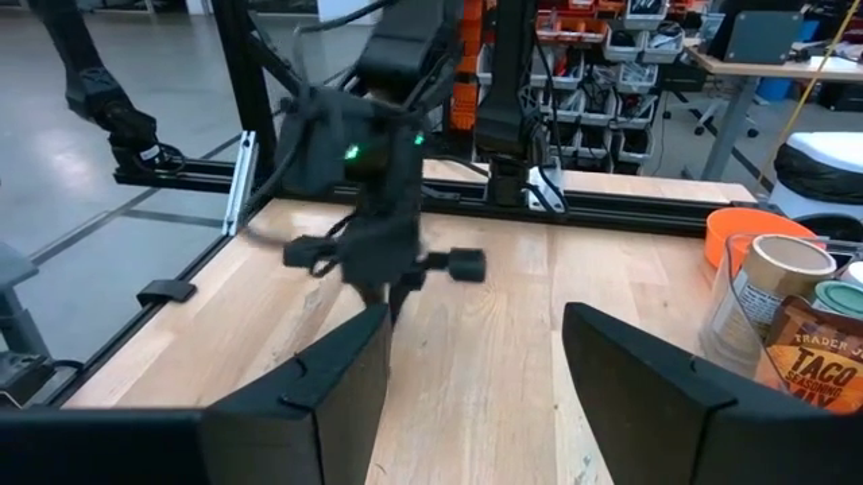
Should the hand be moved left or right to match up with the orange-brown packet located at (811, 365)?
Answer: Right.
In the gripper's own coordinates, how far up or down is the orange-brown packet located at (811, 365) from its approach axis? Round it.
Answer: Down 13 centimeters.
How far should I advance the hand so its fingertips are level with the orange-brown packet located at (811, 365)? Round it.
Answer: Approx. 16 centimeters.
